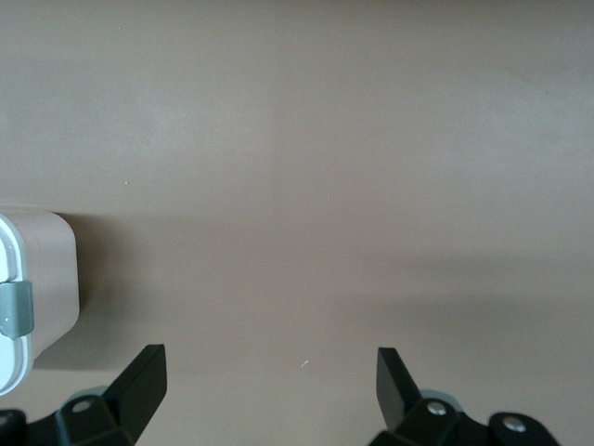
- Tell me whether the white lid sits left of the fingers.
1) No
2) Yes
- 2
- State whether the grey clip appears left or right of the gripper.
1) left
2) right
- 1
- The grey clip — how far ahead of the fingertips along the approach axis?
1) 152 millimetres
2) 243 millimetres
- 2
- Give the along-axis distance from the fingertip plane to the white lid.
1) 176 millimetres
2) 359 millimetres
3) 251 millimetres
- 3
